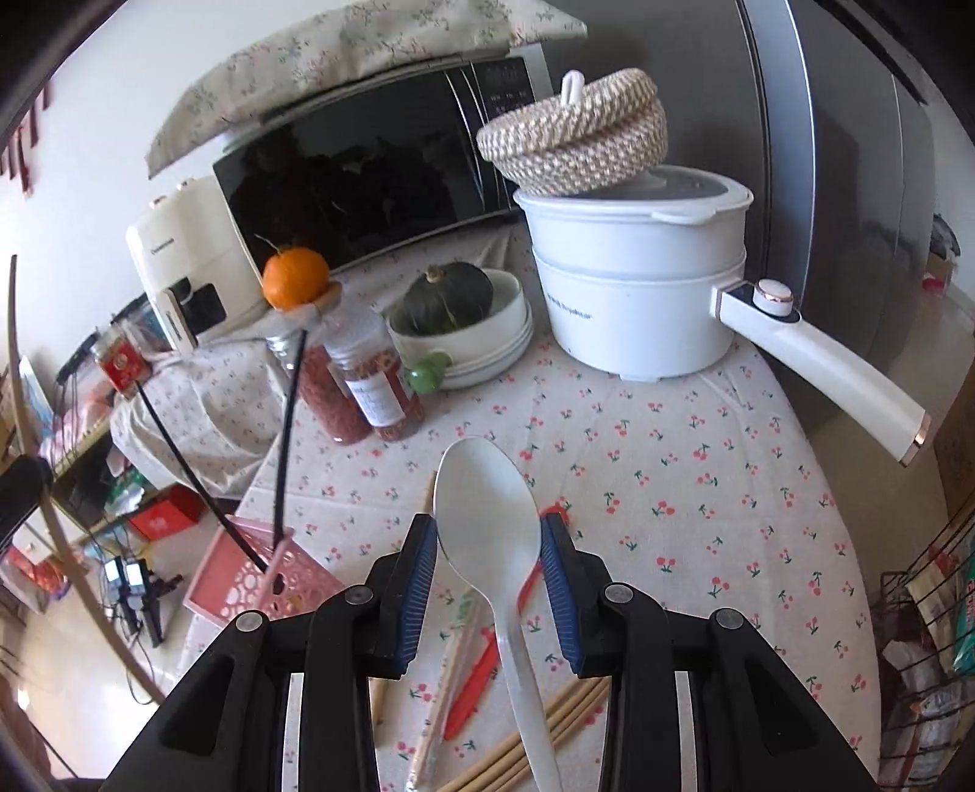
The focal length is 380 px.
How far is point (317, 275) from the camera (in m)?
0.367
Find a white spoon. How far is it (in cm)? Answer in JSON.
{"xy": [485, 512], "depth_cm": 13.7}
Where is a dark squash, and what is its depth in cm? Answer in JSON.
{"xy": [448, 298], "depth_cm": 36.1}
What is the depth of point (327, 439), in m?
0.400
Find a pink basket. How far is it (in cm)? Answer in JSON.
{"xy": [228, 586], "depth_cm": 20.3}
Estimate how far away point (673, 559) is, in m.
0.227
